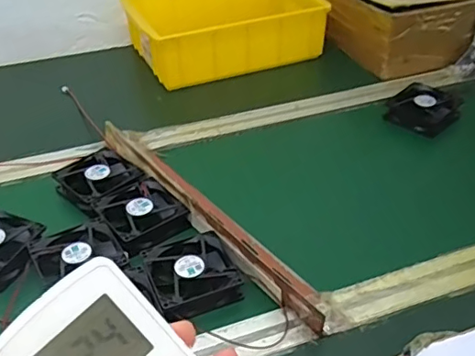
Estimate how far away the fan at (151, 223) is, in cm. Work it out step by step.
Endpoints: (113, 235), (178, 200)
Actual size: about 8.2 cm
Apparent size = sqrt((178 - 113)^2 + (235 - 200)^2) = 74 px
Focal length: about 540 px
Depth = focal length * actual size / apparent size = 540 * 8.2 / 74 = 59.8 cm
